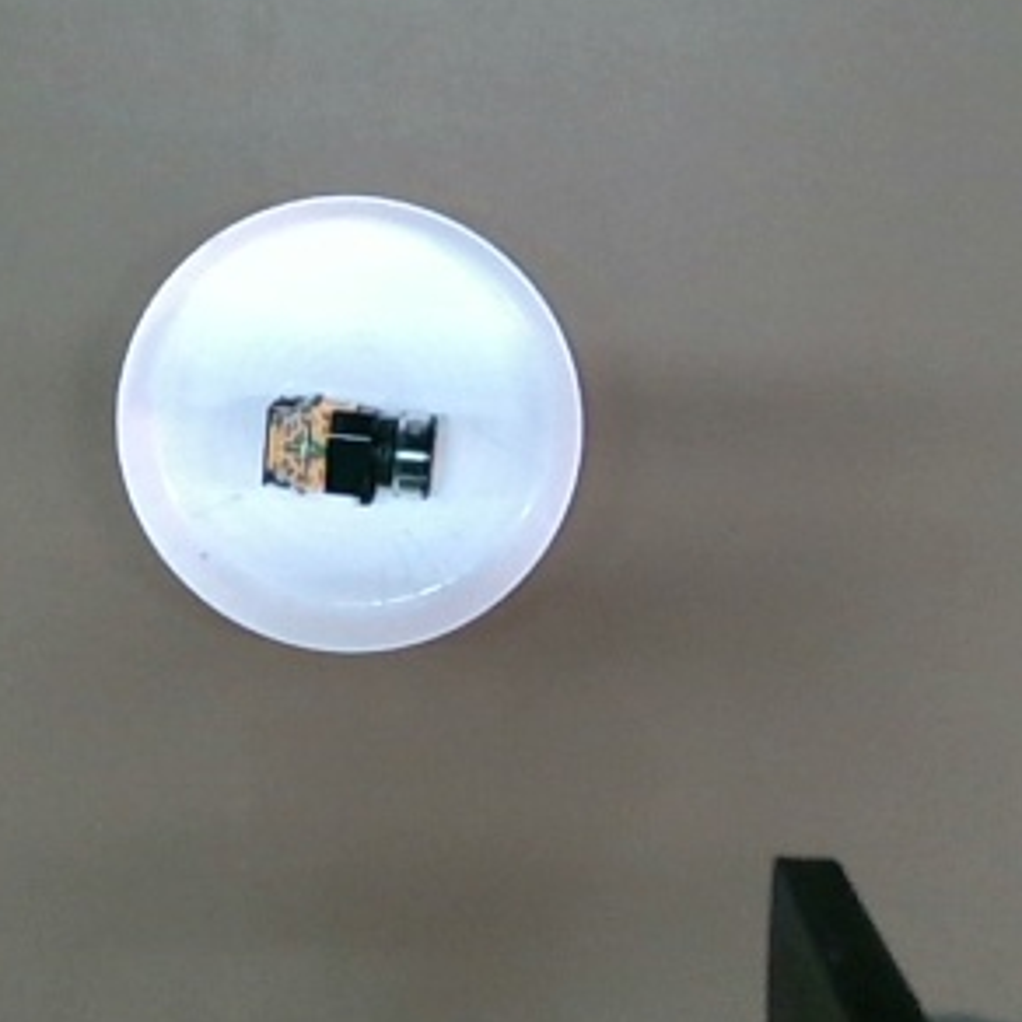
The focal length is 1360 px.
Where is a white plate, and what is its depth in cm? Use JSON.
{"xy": [369, 302], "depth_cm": 54.8}
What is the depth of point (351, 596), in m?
0.566
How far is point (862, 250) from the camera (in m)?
0.548
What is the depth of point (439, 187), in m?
0.543
